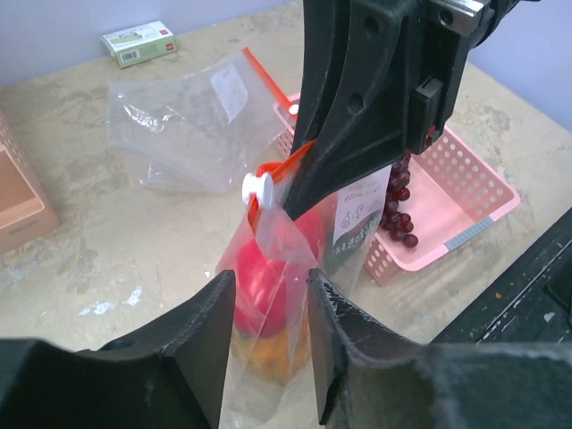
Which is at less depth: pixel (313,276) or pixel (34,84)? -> pixel (313,276)
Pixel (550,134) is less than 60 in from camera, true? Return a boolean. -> true
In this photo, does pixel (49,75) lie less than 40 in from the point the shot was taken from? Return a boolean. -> true
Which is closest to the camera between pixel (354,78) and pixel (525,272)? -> pixel (354,78)
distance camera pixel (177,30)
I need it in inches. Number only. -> 26.9
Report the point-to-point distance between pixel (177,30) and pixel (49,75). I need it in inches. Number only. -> 9.7
